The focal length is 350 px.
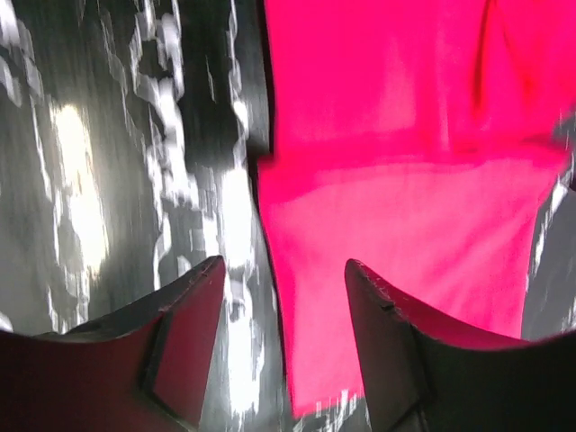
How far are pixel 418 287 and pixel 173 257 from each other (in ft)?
0.645

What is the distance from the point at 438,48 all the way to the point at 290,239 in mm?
144

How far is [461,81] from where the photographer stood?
21.7 cm

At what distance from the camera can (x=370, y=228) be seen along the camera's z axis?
0.246 meters

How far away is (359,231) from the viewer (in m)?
0.244

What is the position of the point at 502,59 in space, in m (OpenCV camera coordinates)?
(0.135, -0.101, 0.220)

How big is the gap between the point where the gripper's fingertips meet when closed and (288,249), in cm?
8.3

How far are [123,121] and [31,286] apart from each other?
0.355ft

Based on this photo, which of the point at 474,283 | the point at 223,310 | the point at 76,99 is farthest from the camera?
the point at 474,283

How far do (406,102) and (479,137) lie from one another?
6.8 cm

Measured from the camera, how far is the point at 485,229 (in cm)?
28.7

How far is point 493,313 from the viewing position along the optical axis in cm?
33.2

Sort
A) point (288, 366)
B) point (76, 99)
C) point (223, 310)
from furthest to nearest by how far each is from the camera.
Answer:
point (288, 366) > point (223, 310) > point (76, 99)

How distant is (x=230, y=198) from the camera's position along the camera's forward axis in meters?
0.208

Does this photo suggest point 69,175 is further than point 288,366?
No

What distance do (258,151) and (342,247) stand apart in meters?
0.091

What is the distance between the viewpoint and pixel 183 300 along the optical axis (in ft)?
0.309

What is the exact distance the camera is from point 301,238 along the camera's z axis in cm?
23.1

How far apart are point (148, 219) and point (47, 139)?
0.061 meters

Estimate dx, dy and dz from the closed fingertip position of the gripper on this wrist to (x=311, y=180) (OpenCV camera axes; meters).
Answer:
(0.016, -0.043, 0.065)

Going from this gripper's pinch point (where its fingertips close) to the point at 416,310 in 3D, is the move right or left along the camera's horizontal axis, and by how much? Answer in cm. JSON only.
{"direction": "right", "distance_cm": 3.4}

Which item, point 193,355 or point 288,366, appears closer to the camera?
point 193,355

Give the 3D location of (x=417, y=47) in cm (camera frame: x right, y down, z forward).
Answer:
(7.4, -9.9, 20.0)

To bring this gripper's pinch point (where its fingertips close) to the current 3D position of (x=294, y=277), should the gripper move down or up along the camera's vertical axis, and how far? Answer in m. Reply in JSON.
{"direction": "down", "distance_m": 0.021}

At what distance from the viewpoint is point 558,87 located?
0.243m

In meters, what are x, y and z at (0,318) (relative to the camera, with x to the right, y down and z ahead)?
(-0.163, 0.056, 0.196)

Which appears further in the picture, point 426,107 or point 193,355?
point 426,107
